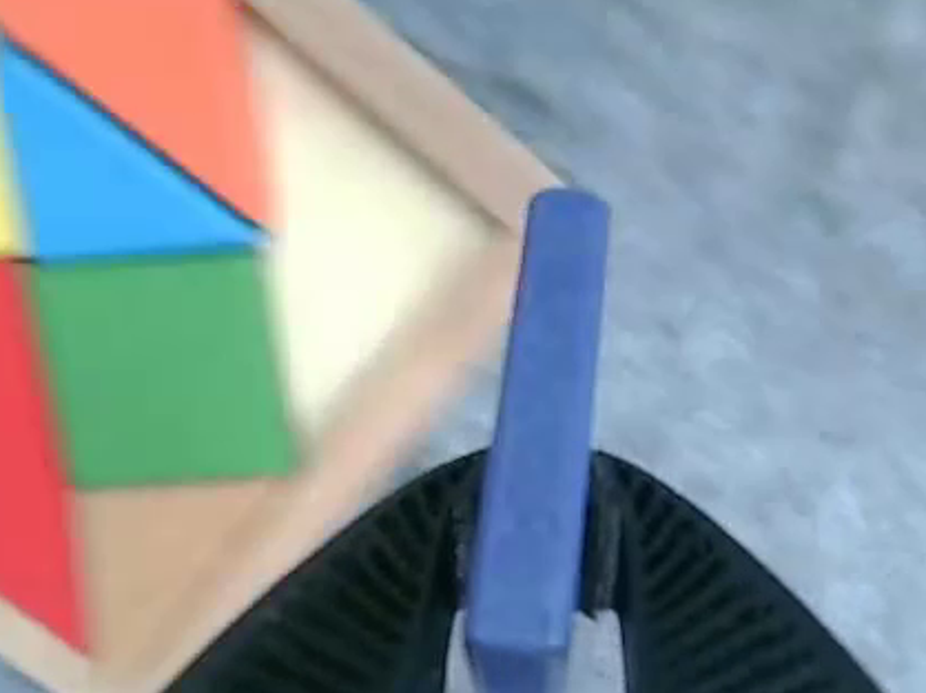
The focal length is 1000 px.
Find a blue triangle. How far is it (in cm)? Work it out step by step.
Position in the image: (100, 195)
Endpoints: (34, 253), (127, 132)
Apparent size = √((127 - 34)² + (253 - 132)²) = 153 px
Physical size ≈ 2.3 cm
Distance from the camera = focal length × physical size / apparent size = 1000 × 2.3 / 153 = 15.0 cm
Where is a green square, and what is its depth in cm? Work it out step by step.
Position in the image: (160, 355)
Endpoints: (52, 380), (275, 359)
Apparent size = √((275 - 52)² + (380 - 359)²) = 224 px
Physical size ≈ 3.4 cm
Distance from the camera = focal length × physical size / apparent size = 1000 × 3.4 / 224 = 15.2 cm
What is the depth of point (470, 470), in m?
0.118
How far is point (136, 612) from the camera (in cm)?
16.6
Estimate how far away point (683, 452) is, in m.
0.172
